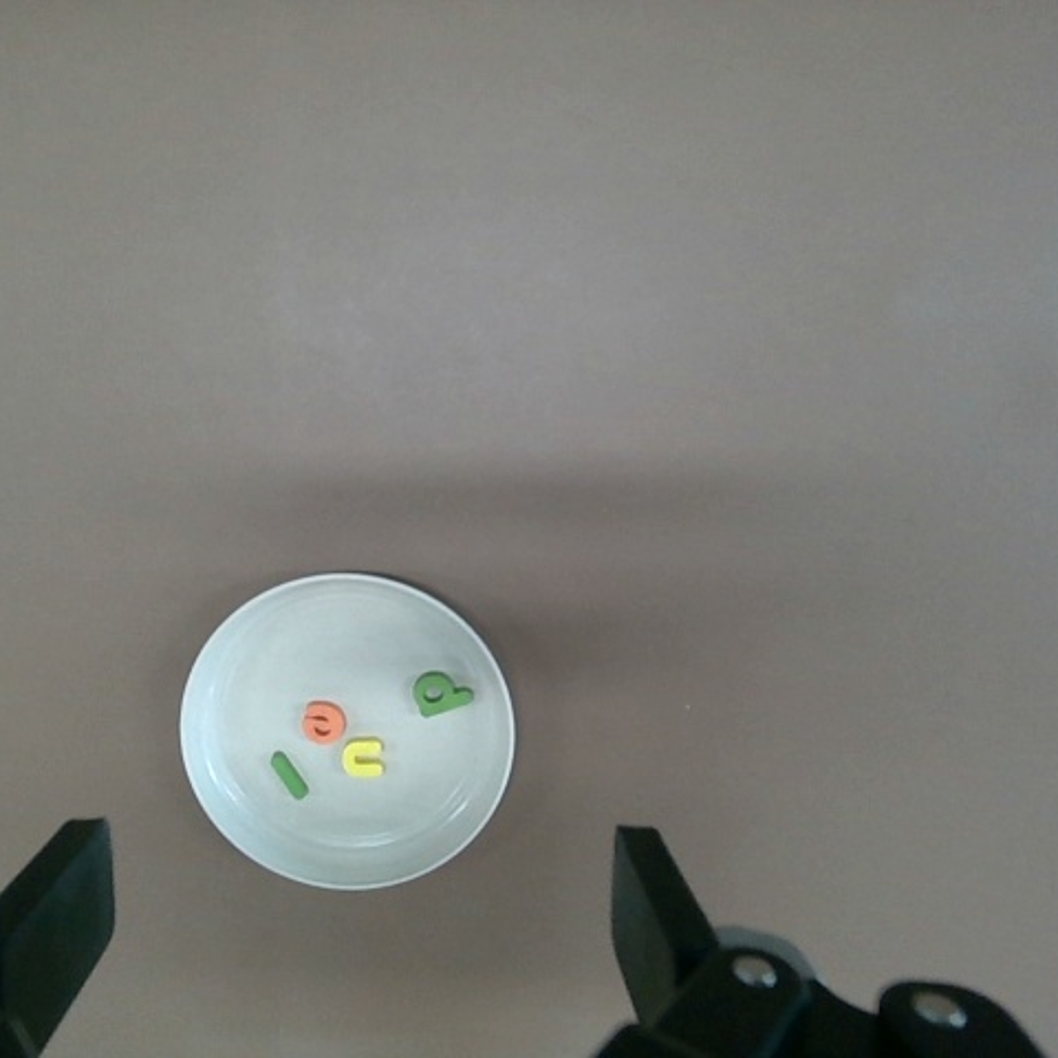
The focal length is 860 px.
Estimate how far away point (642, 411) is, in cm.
48.9
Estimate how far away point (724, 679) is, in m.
0.51
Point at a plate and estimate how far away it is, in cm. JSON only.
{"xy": [344, 706], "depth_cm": 52.2}
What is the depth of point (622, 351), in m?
0.48
